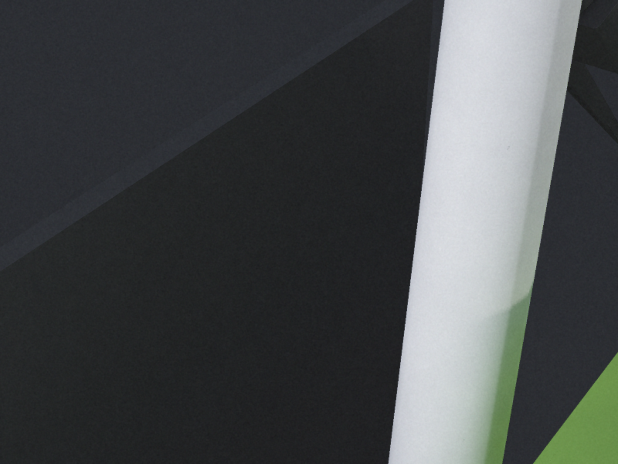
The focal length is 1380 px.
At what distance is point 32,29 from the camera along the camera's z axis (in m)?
2.934

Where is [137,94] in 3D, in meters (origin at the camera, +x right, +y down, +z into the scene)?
(-0.337, -0.270, 2.719)

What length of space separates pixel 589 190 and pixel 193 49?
2.940ft

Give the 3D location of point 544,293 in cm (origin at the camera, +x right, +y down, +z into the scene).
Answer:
(38.0, 9.9, 222.7)

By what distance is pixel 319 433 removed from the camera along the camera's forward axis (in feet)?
4.661

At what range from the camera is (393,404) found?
154.8 cm

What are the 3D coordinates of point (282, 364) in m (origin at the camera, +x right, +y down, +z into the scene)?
(-0.025, 0.125, 1.300)

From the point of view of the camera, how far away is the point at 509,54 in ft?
1.588

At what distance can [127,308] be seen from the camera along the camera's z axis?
3.485ft

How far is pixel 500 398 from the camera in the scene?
1.844ft

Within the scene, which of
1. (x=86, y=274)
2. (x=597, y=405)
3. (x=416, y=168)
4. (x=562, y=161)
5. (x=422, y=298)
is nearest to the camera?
(x=597, y=405)

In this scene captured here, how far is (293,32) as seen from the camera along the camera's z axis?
2.925 meters

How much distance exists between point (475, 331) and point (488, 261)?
0.104 ft

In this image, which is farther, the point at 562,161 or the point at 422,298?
the point at 562,161

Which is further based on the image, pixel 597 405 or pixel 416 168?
pixel 416 168

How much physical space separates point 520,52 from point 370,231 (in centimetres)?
86.4

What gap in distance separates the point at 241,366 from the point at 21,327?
1.020 feet

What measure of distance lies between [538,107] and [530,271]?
2.90 inches

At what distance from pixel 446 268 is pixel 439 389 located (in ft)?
0.181

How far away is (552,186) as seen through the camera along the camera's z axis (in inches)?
97.17

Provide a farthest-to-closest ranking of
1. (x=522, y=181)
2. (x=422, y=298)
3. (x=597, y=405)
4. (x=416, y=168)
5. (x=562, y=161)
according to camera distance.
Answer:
1. (x=562, y=161)
2. (x=416, y=168)
3. (x=422, y=298)
4. (x=522, y=181)
5. (x=597, y=405)

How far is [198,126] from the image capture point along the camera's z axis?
1.074 m

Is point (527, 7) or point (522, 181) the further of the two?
point (522, 181)
